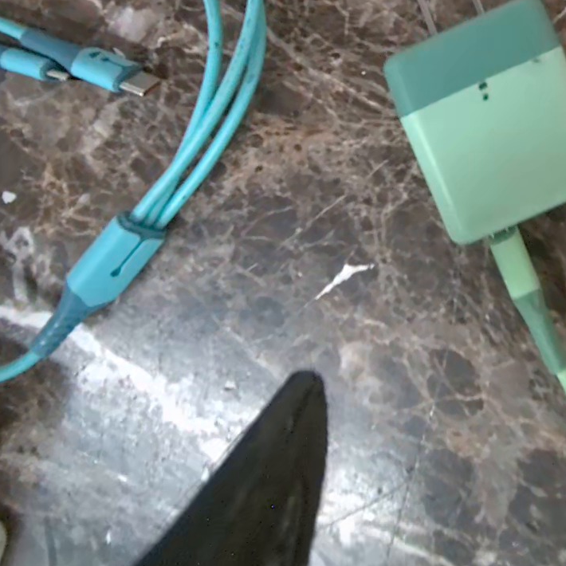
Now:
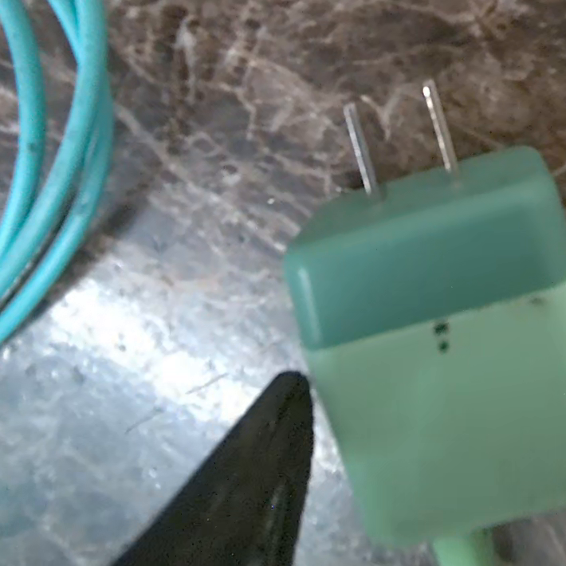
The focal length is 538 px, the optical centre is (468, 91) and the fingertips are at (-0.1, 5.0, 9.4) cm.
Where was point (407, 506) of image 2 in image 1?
[474, 204]
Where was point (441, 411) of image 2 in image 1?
[488, 138]
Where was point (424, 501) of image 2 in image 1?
[484, 199]
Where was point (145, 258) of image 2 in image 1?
[284, 124]
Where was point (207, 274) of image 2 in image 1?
[326, 129]
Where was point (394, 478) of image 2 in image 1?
[463, 185]
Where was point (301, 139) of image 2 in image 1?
[380, 28]
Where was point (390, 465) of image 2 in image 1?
[460, 178]
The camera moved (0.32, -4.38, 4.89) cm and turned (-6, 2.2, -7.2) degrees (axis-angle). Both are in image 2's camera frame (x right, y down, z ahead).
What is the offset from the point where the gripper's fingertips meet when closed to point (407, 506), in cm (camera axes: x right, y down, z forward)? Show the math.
Same point in image 1: (474, 204)
Lens distortion: small
With the camera's turn undone = (474, 204) rotated by (6, -2.2, 7.2) degrees = (443, 145)
Shift in y = 145 - 506 = -361 px
Pixels from centre = 145 - 91 = 54 px
Depth = (focal length * move down - pixels from centre * move ahead) / shift = (538 * (-4.38) - 54 * 4.89) / (-361) = (-2356.44 - 264.06) / (-361) = -2620.5 / (-361) = 7.3 cm
Right of the camera ≈ -0.8 cm
Down from the camera ≈ 5.3 cm
From the fingertips = (right, down, depth) - fingertips = (-0.8, 5.3, 7.3) - (-0.1, 5.0, 9.4) = (-0.7, 0.3, -2.1) cm
Between the fingers? yes
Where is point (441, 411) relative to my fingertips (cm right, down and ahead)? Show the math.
Same point in image 1: (488, 138)
Lens distortion: small
With the camera's turn undone = (488, 138) rotated by (6, -2.2, 7.2) degrees = (465, 83)
Shift in y = 83 - 411 = -328 px
Pixels from centre = 83 - 91 = -8 px
Depth = (focal length * move down - pixels from centre * move ahead) / shift = (538 * (-4.38) - (-8) * 4.89) / (-328) = (-2356.44 - (-39.12)) / (-328) = -2317.32 / (-328) = 7.1 cm
Right of the camera ≈ -0.4 cm
Down from the camera ≈ 4.0 cm
From the fingertips = (right, down, depth) - fingertips = (-0.4, 4.0, 7.1) - (-0.1, 5.0, 9.4) = (-0.3, -1.0, -2.3) cm
Between the fingers? no
